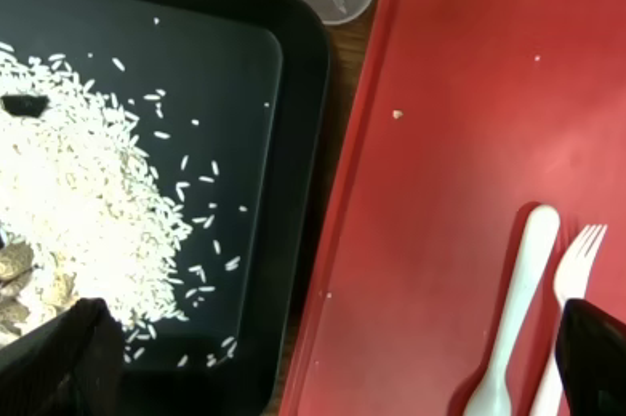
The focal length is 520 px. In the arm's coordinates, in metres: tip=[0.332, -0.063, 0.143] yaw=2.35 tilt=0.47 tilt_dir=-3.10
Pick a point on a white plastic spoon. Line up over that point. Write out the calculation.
White plastic spoon: at (493, 402)
Where the gripper would land: (231, 179)
Gap right in the image ≈ 0.147 m
Gap up in the image ≈ -0.140 m
Image right, in the arm's axes = (cos(yaw), sin(yaw)) = (cos(2.35), sin(2.35)) = (-0.703, 0.711)
Image up, in the arm's axes = (-sin(yaw), cos(yaw)) = (-0.711, -0.703)
Move = gap right · image right + gap up · image up = 0.147 · (-0.703, 0.711) + (-0.140) · (-0.711, -0.703) = (-0.004, 0.203) m
Target = tip + move = (0.332, -0.063) + (-0.004, 0.203) = (0.328, 0.140) m
Distance to move = √((-0.004)² + 0.203²) = 0.203 m
Lined up already (within 0.02 m)? 0.203 ≥ 0.02, so no
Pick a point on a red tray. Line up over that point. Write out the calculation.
Red tray: at (586, 74)
Where the gripper would land: (231, 179)
Gap right in the image ≈ 0.202 m
Gap up in the image ≈ 0.051 m
Image right, in the arm's axes = (cos(yaw), sin(yaw)) = (cos(2.35), sin(2.35)) = (-0.703, 0.711)
Image up, in the arm's axes = (-sin(yaw), cos(yaw)) = (-0.711, -0.703)
Move = gap right · image right + gap up · image up = 0.202 · (-0.703, 0.711) + 0.051 · (-0.711, -0.703) = (-0.178, 0.108) m
Target = tip + move = (0.332, -0.063) + (-0.178, 0.108) = (0.154, 0.045) m
Distance to move = √((-0.178)² + 0.108²) = 0.208 m
Lined up already (within 0.02 m)? 0.208 ≥ 0.02, so no
